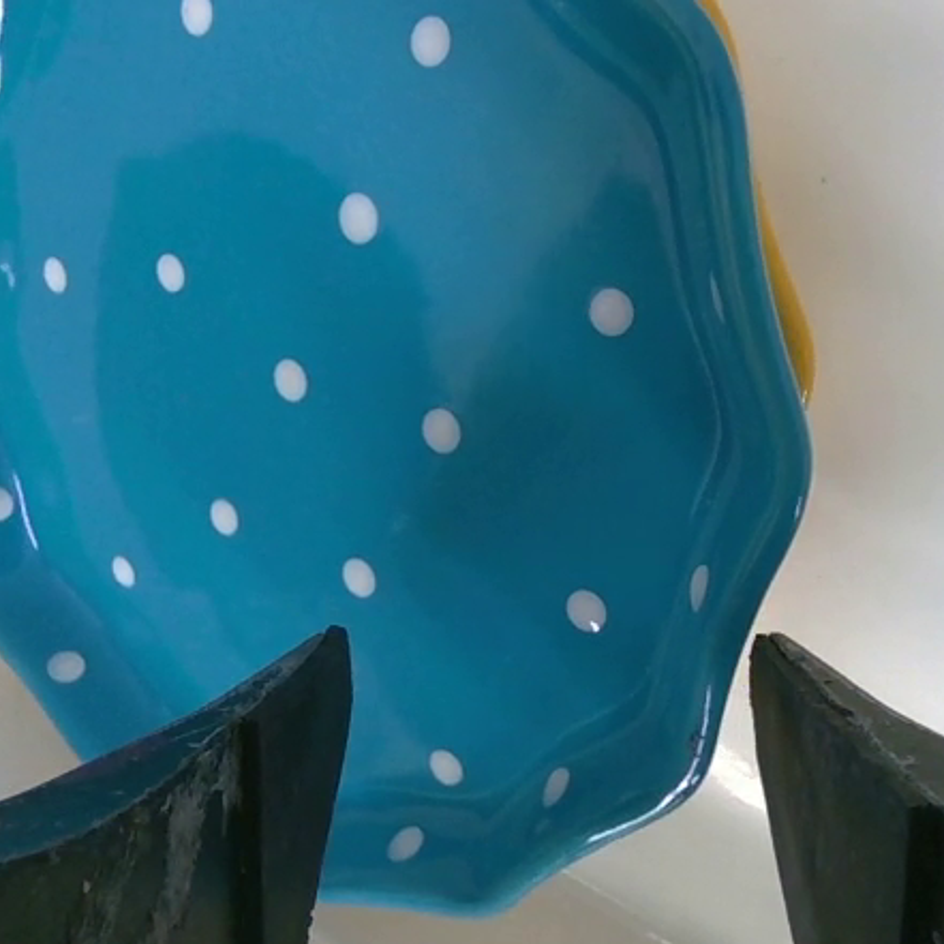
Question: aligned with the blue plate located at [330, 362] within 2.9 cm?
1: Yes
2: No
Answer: 2: No

